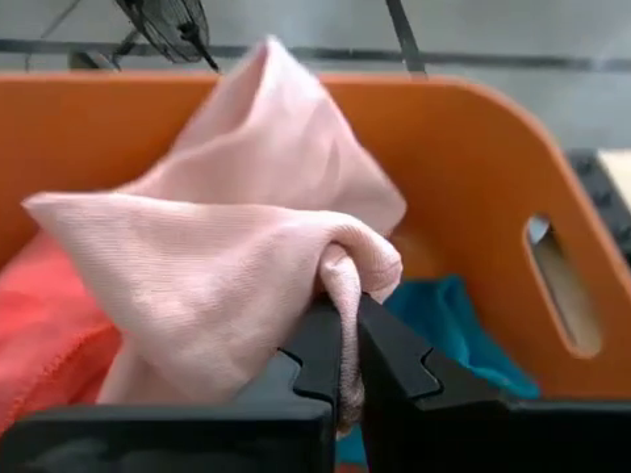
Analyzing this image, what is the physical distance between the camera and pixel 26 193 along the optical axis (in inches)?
5.82

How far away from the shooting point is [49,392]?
0.365ft

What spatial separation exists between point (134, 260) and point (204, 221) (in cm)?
1.8

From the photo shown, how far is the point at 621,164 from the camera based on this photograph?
9.93 inches

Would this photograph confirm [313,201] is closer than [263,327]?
No

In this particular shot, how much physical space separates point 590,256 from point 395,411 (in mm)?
89

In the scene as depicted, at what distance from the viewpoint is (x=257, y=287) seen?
0.094m

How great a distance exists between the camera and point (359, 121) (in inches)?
5.93

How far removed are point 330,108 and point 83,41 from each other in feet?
5.752

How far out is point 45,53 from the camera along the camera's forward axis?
1447mm

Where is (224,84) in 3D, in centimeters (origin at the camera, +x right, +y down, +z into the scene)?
(-2.6, -4.4, 12.2)

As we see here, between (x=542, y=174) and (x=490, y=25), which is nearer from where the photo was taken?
(x=542, y=174)

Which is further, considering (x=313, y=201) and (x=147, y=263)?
(x=313, y=201)

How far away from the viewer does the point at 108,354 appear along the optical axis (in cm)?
12.0

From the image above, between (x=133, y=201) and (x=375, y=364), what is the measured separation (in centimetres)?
6.0

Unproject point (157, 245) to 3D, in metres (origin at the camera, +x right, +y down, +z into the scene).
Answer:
(-0.034, 0.002, 0.091)

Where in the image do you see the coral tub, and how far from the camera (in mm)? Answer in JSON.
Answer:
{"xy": [476, 157], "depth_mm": 155}

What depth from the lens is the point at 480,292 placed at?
0.171 meters
